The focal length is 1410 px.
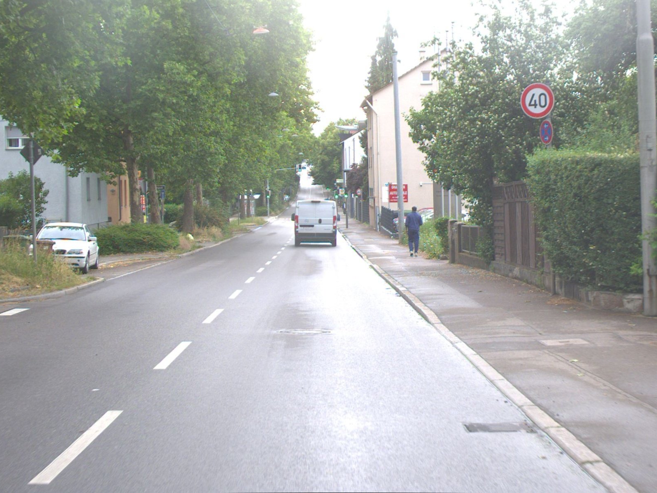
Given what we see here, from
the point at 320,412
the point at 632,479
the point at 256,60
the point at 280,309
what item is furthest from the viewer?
the point at 256,60

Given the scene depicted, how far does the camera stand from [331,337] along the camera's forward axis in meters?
17.8

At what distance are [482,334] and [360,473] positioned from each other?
32.6ft

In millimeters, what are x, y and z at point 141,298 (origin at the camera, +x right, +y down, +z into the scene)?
(-3446, 950, 25953)

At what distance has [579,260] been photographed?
2237 centimetres

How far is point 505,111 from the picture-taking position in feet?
106

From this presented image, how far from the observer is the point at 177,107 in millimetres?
49634

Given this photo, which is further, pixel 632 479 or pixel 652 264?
pixel 652 264

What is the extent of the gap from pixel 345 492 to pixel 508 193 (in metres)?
25.0

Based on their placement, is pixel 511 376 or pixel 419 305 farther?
pixel 419 305

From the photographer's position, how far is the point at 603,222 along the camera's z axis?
66.7ft

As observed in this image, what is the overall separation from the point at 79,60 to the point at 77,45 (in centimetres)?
170

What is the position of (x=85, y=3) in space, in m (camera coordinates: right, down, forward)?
(-4.93, -4.90, 28.56)

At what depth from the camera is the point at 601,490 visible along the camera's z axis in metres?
8.05

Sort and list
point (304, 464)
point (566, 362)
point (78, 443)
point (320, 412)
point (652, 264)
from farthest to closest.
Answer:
point (652, 264)
point (566, 362)
point (320, 412)
point (78, 443)
point (304, 464)

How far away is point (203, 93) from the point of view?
171 ft

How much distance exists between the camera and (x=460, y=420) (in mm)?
10908

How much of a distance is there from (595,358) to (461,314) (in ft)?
21.2

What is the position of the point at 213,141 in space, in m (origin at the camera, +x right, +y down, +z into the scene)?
(-4.97, -4.49, 60.70)

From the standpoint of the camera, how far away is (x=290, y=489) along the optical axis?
8032 millimetres

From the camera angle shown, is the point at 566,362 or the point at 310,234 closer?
the point at 566,362

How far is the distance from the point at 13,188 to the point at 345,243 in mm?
15906

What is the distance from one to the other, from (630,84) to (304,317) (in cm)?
916
